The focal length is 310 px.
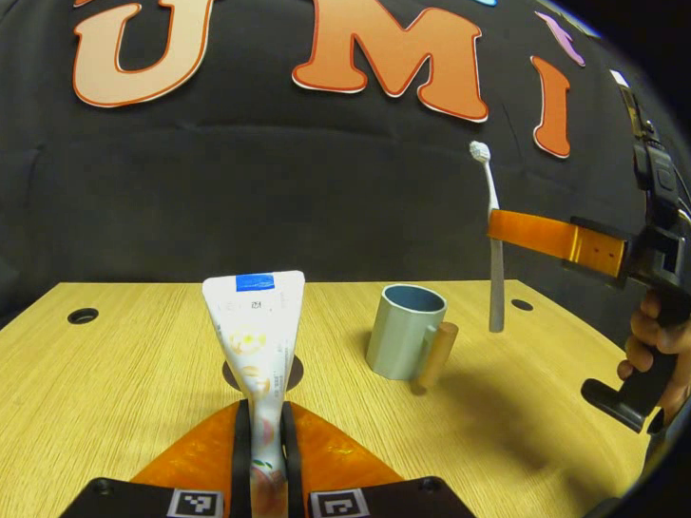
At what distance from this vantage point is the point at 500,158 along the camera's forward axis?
0.601 meters

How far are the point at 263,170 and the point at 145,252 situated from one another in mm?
281

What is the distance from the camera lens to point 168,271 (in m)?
0.507

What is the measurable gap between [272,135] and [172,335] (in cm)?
39.7

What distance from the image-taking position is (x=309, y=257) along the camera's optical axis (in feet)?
1.906

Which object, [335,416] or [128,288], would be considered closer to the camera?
[335,416]

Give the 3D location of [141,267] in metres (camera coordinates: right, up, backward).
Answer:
(-0.387, -0.011, -0.486)

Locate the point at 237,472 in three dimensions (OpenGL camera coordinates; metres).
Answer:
(-0.028, -0.074, -0.067)

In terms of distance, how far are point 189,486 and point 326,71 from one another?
0.582 m

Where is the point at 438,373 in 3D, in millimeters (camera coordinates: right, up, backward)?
(109, -136, -304)

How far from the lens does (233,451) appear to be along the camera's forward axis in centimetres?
7.9

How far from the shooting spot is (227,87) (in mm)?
407

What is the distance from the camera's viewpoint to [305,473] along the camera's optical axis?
0.072m

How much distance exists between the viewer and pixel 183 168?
0.447m

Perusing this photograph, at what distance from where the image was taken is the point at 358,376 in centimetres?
34.5

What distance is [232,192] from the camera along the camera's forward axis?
1.610 feet

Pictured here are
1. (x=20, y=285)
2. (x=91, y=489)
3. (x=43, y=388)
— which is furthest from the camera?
(x=20, y=285)

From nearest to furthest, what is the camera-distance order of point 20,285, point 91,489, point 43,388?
1. point 91,489
2. point 43,388
3. point 20,285

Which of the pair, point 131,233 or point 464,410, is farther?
point 131,233

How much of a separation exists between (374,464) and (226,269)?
1.716ft

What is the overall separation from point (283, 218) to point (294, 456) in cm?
49.0

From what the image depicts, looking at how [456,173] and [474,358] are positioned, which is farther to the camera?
[456,173]

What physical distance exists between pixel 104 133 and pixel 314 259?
1.597 ft
